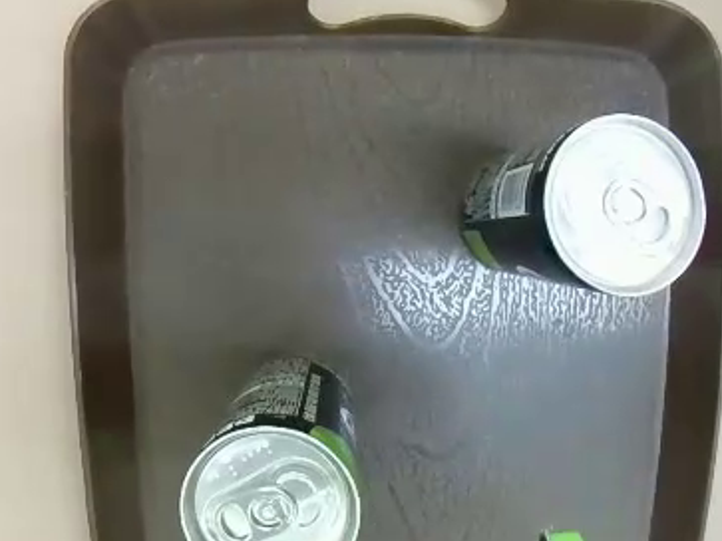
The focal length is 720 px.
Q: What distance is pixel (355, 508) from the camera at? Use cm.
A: About 19.7 centimeters from the camera.
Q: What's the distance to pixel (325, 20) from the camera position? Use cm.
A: Pixel (325, 20) sits about 30.3 centimeters away.
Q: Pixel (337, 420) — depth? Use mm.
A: It's roughly 257 millimeters from the lens.
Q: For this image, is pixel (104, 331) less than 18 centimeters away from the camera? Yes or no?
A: no
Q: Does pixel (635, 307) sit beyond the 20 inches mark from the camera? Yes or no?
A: no
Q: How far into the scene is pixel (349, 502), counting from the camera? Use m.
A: 0.197 meters.
